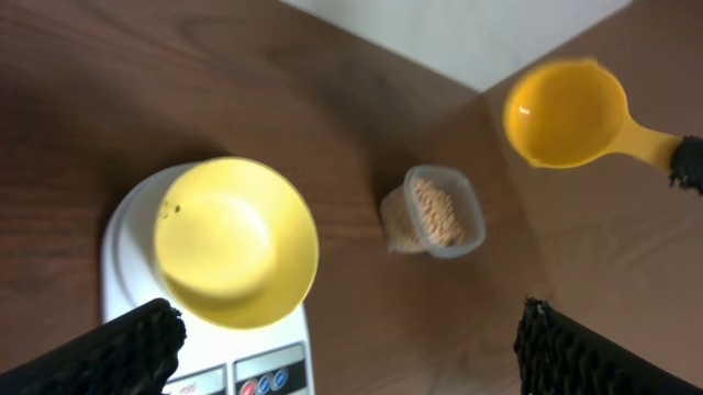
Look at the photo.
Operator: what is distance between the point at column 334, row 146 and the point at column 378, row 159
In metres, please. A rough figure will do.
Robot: 0.09 metres
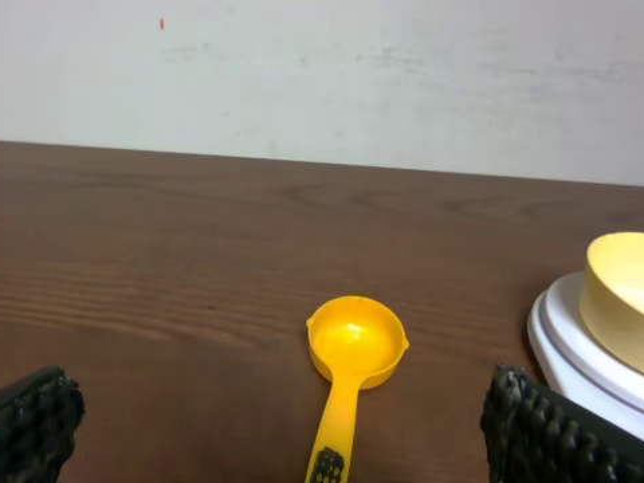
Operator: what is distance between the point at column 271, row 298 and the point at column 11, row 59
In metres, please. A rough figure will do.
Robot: 0.48 metres
